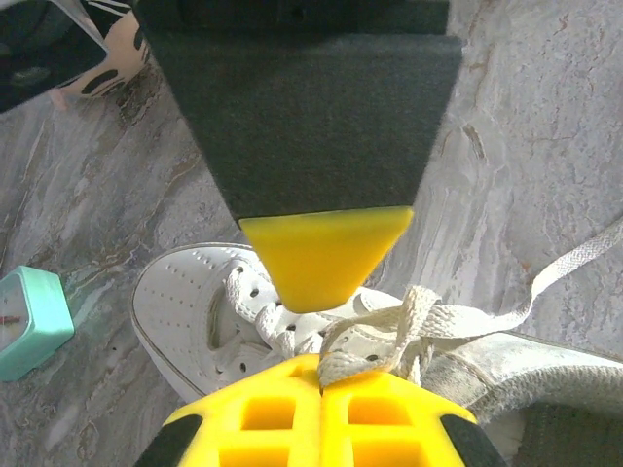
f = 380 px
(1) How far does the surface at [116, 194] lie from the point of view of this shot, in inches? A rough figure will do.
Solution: about 12 inches
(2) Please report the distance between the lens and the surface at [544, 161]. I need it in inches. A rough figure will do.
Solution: about 8 inches
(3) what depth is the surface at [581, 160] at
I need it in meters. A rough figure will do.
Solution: about 0.20 meters
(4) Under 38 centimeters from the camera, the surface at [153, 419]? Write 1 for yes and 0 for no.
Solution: 1
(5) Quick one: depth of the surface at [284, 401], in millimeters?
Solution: about 71 millimeters
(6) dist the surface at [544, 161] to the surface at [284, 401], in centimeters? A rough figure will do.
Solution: about 20 centimeters
